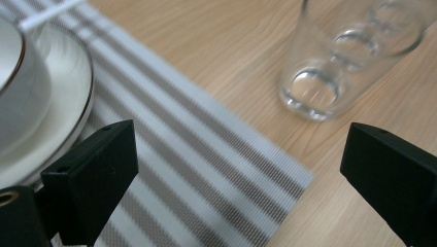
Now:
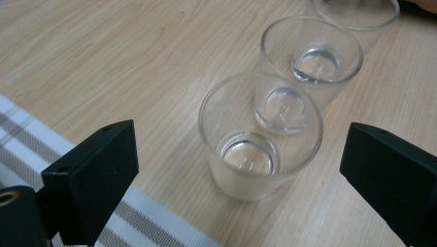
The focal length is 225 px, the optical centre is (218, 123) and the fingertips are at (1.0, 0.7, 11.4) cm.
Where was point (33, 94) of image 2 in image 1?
[116, 5]
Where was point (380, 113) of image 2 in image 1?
out of view
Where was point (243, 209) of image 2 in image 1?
[306, 126]
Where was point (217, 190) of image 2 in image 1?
[282, 108]
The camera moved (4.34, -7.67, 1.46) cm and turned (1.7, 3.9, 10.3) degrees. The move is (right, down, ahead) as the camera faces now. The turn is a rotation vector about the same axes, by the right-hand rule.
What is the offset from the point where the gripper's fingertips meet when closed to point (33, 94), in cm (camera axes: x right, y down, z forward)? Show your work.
In image 1: (116, 5)
Lens distortion: small
With the camera's turn undone = (116, 5) rotated by (-1.7, -3.9, -10.3) degrees = (79, 31)
Shift in y = 31 − 94 = -63 px
Pixels from centre = 31 − 123 = -92 px
Depth = (focal length × move down − pixels from centre × move ahead) / shift = (225 × (-7.67) − (-92) × 1.46) / (-63) = (-1725.75 − (-134.32)) / (-63) = -1591.43 / (-63) = 25.3 cm
Right of the camera ≈ -21.1 cm
Down from the camera ≈ -3.4 cm
Offset = (right, down, depth) − fingertips = (-21.1, -3.4, 25.3) − (1.0, 0.7, 11.4) = (-22.1, -4.1, 13.9) cm
Would the fingertips close on that exact spot? no
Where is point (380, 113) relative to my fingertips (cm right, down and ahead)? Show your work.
In image 1: out of view, so can't triangulate
Depth ≈ 23.2 cm
Right of the camera ≈ 17.0 cm
Down from the camera ≈ -1.1 cm
Offset = (right, down, depth) − fingertips = (17.0, -1.1, 23.2) − (1.0, 0.7, 11.4) = (16.0, -1.8, 11.8) cm
Would the fingertips close on that exact spot? no
